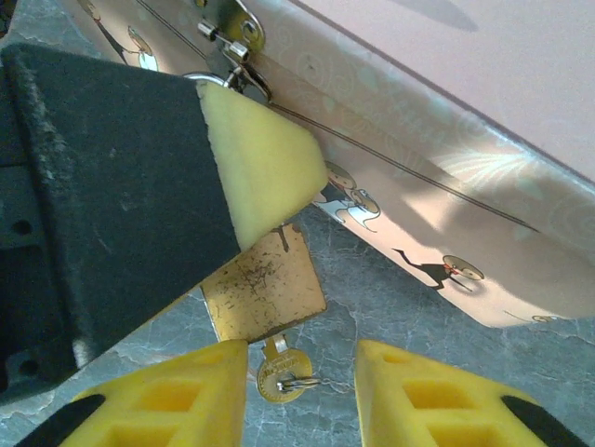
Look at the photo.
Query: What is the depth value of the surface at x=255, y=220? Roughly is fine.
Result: About 7 cm.
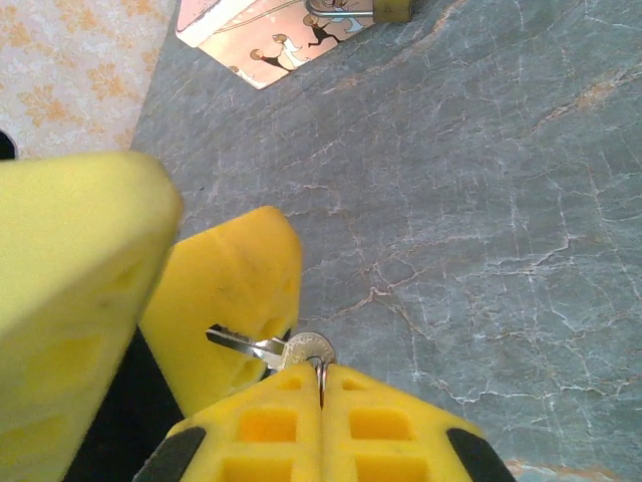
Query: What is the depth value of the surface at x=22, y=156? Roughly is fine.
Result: About 52 cm.
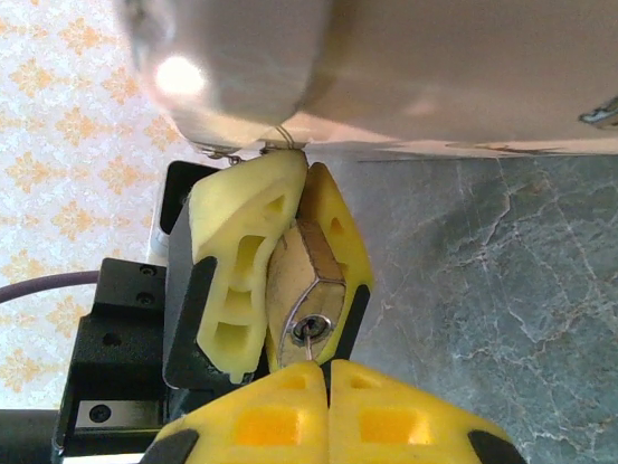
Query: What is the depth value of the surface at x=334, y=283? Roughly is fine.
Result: About 10 cm.
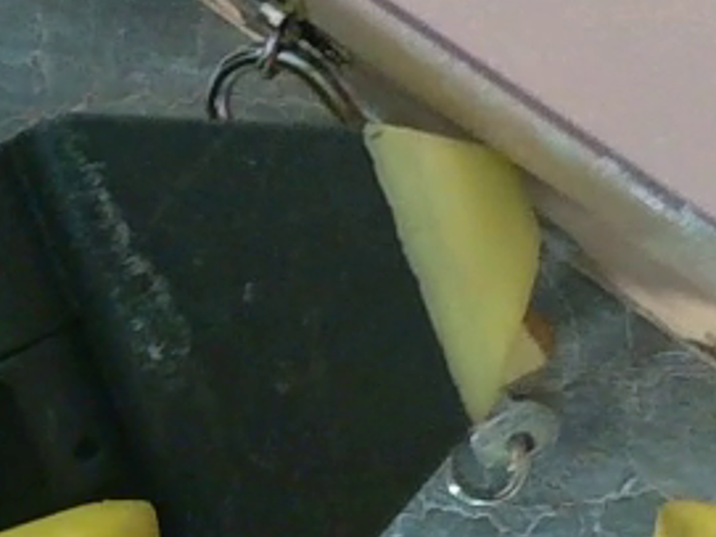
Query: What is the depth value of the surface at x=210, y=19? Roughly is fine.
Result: About 23 cm.
